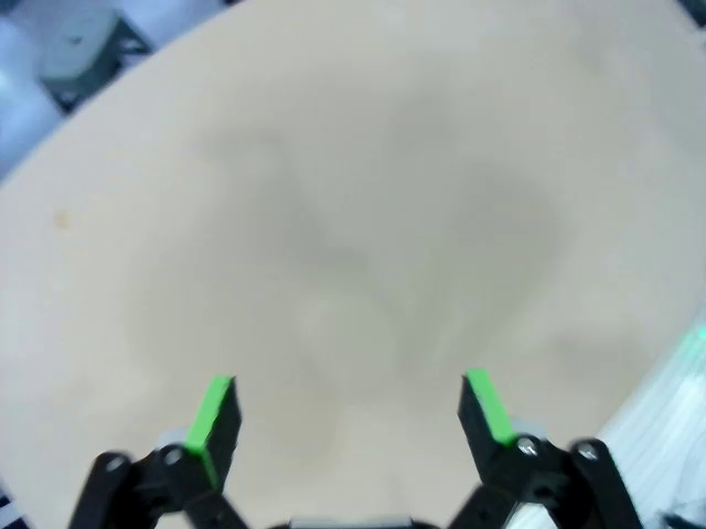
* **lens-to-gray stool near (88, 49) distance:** 80.2 centimeters
